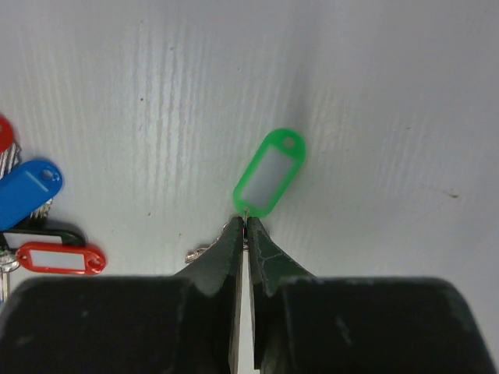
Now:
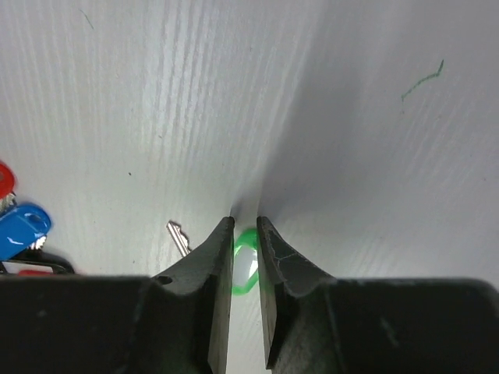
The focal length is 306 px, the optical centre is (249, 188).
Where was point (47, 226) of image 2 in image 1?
[59, 183]
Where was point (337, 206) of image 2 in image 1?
[362, 100]
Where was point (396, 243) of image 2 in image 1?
[427, 136]
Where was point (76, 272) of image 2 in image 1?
[89, 241]
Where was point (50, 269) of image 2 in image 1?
[59, 239]
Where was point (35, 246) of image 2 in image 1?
[40, 212]
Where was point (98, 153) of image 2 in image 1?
[112, 81]
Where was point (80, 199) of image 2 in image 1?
[92, 142]
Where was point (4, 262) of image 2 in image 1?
[5, 234]
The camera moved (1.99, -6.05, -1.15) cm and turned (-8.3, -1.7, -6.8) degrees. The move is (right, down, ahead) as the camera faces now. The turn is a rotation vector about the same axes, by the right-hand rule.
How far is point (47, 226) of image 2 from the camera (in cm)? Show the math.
In image 1: (59, 183)
Lens distortion: small
With the camera's turn undone = (59, 183) rotated by (8.3, 1.7, 6.8) degrees = (73, 117)
Parallax in y = 117 - 226 = -109 px
Pixels from centre = 117 - 188 = -71 px
Depth = (focal length * move down - pixels from centre * move ahead) / parallax = (306 * (-6.05) - (-71) * (-1.15)) / (-109) = (-1851.3 - 81.65) / (-109) = -1932.95 / (-109) = 17.7 cm
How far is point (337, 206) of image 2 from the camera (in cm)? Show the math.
In image 1: (362, 100)
Lens distortion: small
With the camera's turn undone = (362, 100) rotated by (8.3, 1.7, 6.8) degrees = (392, 64)
Parallax in y = 64 - 206 = -142 px
Pixels from centre = 64 - 188 = -124 px
Depth = (focal length * move down - pixels from centre * move ahead) / parallax = (306 * (-6.05) - (-124) * (-1.15)) / (-142) = (-1851.3 - 142.6) / (-142) = -1993.9 / (-142) = 14.0 cm
